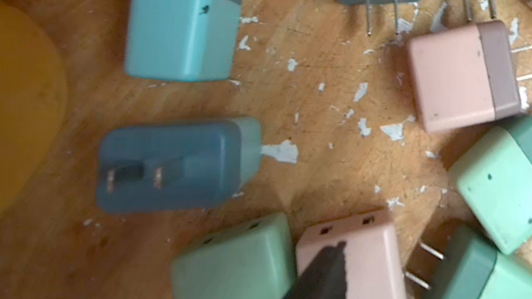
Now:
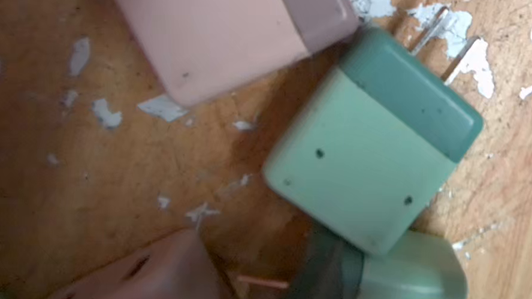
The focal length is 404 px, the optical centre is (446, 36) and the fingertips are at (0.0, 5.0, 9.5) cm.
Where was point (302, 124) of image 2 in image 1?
[481, 157]
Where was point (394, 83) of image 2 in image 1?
out of view
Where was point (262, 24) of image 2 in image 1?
[477, 98]
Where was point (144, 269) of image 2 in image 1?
[374, 222]
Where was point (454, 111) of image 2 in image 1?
out of view
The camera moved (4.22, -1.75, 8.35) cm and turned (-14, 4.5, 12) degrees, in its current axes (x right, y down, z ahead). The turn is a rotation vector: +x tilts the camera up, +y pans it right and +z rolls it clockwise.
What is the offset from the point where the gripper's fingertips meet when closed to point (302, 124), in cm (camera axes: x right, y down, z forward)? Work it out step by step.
In image 1: (481, 157)
Lens distortion: small
Without the rotation = (481, 157) rotated by (14, -4.5, -12) degrees = (462, 49)
Shift in x = 462 - 302 = 160 px
Pixels from centre = 462 - 446 = 16 px
Depth = (focal length · move right - pixels from centre · move ahead) / shift = (404 · 4.22 - 16 · 8.35) / 160 = (1704.88 - 133.6) / 160 = 1571.28 / 160 = 9.8 cm
Right of the camera = (x - centre x) · depth / focal length = (302 - 446) · 9.8 / 404 = -3.5 cm
Down from the camera = (y - centre y) · depth / focal length = (124 - 36) · 9.8 / 404 = 2.1 cm
From the fingertips = (right, down, depth) - fingertips = (-3.5, 2.1, 9.8) - (0.0, 5.0, 9.5) = (-3.5, -2.9, 0.3) cm
Is that point where the fingertips would close? no
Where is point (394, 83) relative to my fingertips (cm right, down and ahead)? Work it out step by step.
In image 1: out of view, so can't triangulate
Depth by eye ≈ 10.2 cm
Right of the camera = (x - centre x) · depth / focal length = (394 - 446) · 10.2 / 404 = -1.3 cm
Down from the camera = (y - centre y) · depth / focal length = (83 - 36) · 10.2 / 404 = 1.2 cm
From the fingertips = (right, down, depth) - fingertips = (-1.3, 1.2, 10.2) - (0.0, 5.0, 9.5) = (-1.3, -3.8, 0.7) cm
Is that point where the fingertips would close? no
